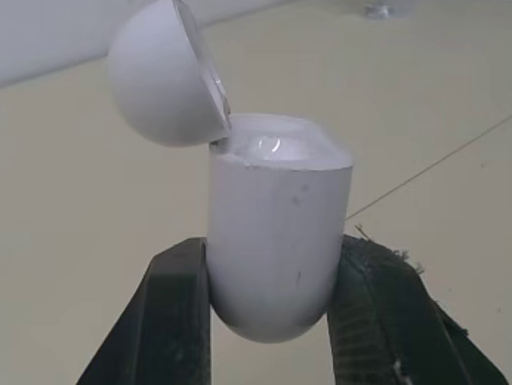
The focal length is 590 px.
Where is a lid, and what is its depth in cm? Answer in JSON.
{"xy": [169, 95], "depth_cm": 7.6}
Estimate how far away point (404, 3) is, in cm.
69.9
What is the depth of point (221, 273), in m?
0.085
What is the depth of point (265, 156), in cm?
7.9
